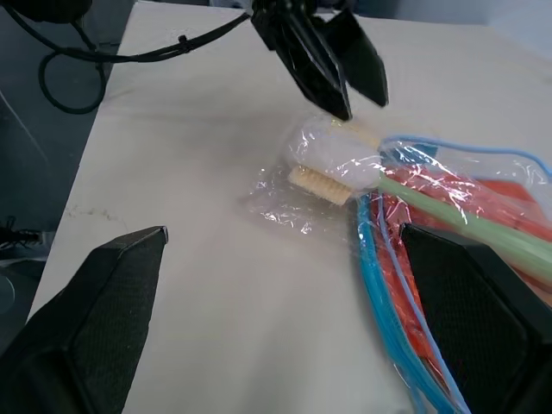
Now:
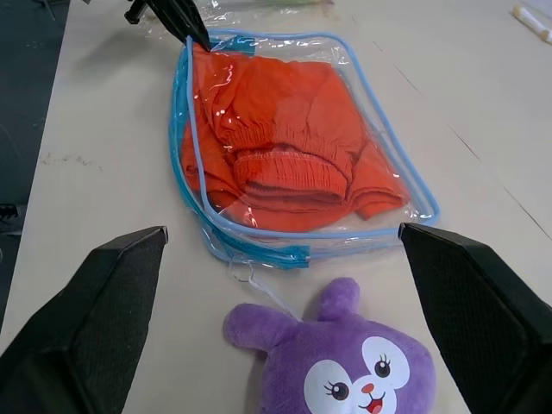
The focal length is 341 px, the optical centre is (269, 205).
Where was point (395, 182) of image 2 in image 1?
hidden
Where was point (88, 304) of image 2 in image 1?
on the gripper
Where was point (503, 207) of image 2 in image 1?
out of view
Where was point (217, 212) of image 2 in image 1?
moved
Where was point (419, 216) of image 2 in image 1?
hidden
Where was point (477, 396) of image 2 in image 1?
on the gripper
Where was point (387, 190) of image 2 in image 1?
hidden
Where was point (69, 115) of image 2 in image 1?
[102, 166]
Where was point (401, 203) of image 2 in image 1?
hidden
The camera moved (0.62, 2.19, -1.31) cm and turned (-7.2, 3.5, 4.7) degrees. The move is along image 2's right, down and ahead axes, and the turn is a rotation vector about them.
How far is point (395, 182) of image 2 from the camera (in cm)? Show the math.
Same point in image 1: hidden, so can't triangulate
Depth by eye ≈ 28.2 cm
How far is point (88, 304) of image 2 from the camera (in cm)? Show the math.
Same point in image 1: it moves with the camera, so can't triangulate
Depth by eye ≈ 6.0 cm
